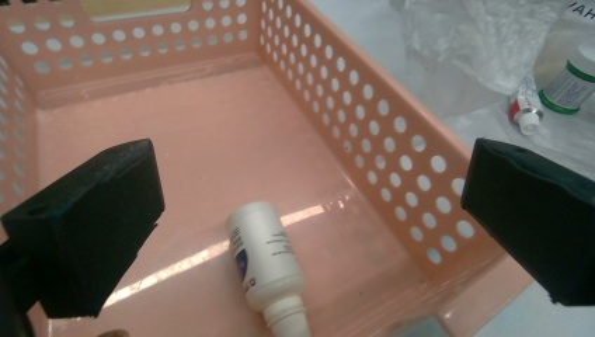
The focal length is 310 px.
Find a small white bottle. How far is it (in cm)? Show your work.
Position in the image: (267, 264)
Edge pixels: (243, 282), (298, 263)
Apparent size = sqrt((298 - 243)^2 + (282 - 263)^2) = 58 px
True size ≈ 2.8 cm
Depth = focal length * true size / apparent size = 310 * 2.8 / 58 = 15.0 cm
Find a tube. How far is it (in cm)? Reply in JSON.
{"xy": [525, 111], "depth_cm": 27.5}
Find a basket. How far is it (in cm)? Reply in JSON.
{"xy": [392, 141], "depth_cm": 17.4}
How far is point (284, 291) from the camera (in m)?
0.14
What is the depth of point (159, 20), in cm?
24.8
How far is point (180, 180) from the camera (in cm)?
20.7
